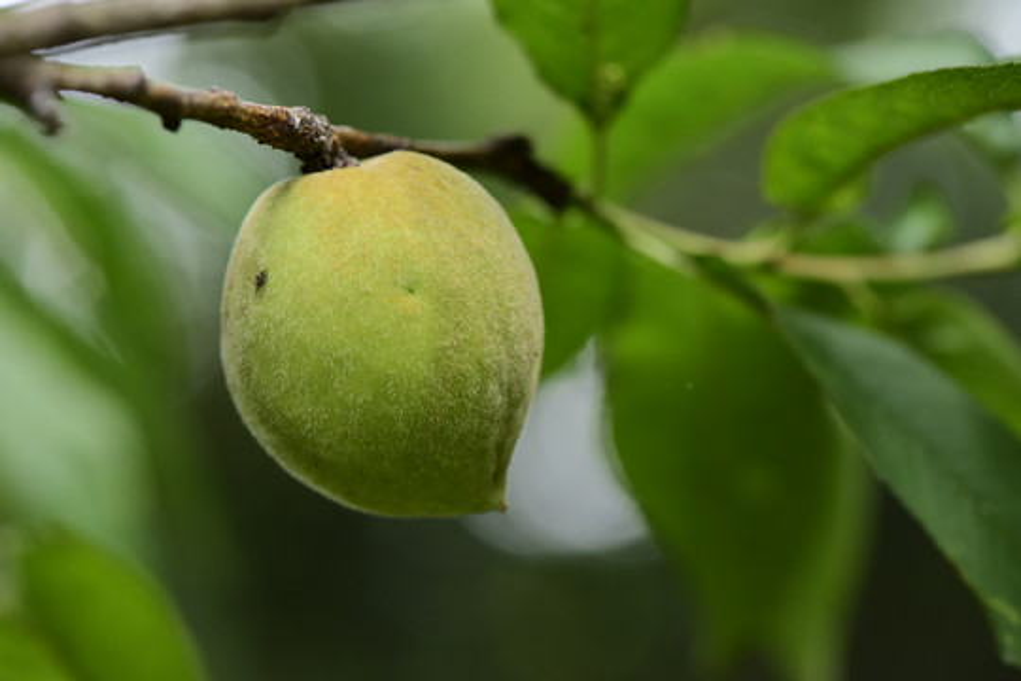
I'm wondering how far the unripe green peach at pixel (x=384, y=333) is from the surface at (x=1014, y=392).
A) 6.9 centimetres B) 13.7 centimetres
B

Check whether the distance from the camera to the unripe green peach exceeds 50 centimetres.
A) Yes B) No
B

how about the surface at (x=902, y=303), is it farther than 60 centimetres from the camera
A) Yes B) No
B

